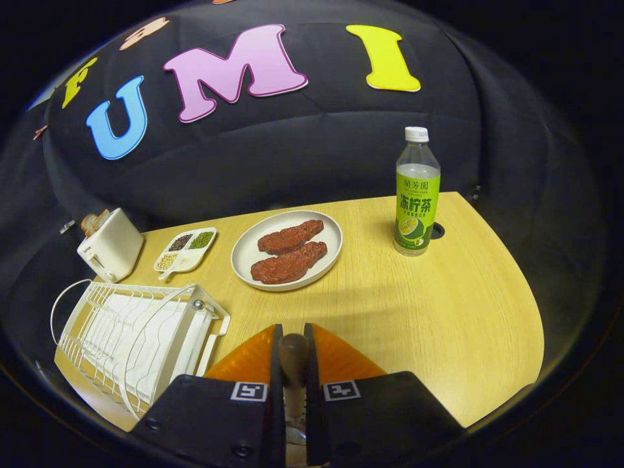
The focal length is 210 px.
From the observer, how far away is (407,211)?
264mm

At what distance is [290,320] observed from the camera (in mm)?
257

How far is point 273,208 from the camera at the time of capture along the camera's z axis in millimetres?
597

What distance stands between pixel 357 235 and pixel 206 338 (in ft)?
1.03

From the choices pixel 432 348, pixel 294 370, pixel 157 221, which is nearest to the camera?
pixel 294 370

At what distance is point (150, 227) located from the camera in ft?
2.09

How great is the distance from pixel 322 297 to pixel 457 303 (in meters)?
0.19

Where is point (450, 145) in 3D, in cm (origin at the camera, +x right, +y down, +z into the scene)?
(41.7, -30.4, 48.2)

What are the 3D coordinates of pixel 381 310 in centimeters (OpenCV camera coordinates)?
(8.9, 10.9, 24.3)

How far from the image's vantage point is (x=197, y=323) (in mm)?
256

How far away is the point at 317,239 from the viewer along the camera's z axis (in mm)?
373

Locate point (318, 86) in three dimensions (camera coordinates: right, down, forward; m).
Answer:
(0.024, -0.406, 0.388)

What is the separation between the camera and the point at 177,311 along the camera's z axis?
0.30 meters

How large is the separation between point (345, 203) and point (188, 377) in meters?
0.46

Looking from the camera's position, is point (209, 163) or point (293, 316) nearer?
point (293, 316)

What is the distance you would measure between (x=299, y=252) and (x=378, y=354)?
0.21 meters

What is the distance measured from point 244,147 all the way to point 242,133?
43 mm

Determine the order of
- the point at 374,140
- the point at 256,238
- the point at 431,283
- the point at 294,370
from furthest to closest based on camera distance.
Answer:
1. the point at 374,140
2. the point at 256,238
3. the point at 431,283
4. the point at 294,370

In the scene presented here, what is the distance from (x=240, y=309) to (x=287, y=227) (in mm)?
191

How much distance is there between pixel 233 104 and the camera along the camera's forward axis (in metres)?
0.41

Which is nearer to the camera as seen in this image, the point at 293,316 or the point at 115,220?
the point at 293,316

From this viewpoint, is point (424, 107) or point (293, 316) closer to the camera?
point (293, 316)

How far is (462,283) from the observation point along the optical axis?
23.9 centimetres
